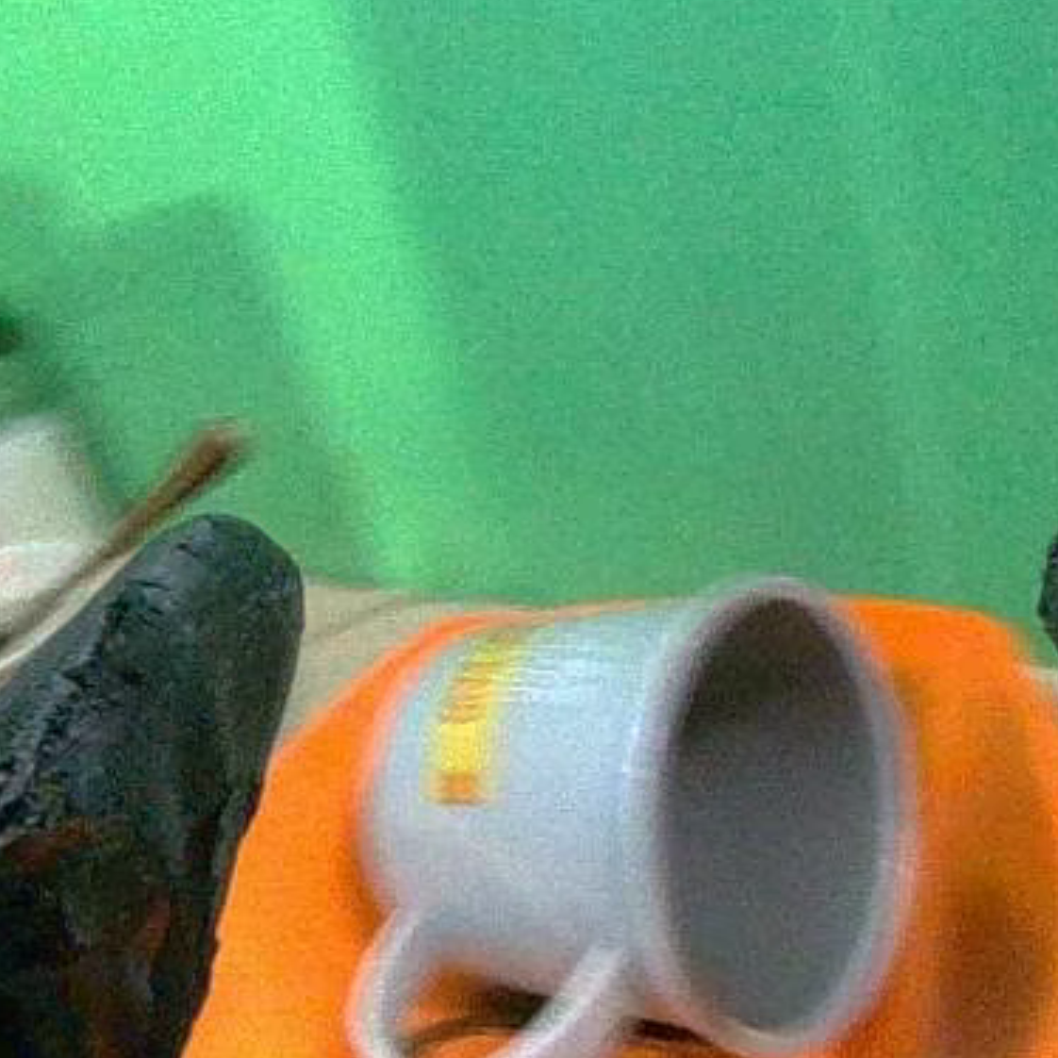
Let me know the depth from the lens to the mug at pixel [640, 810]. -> Close to 17.0cm.
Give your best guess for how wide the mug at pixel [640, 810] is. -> My estimate is 9.9cm.
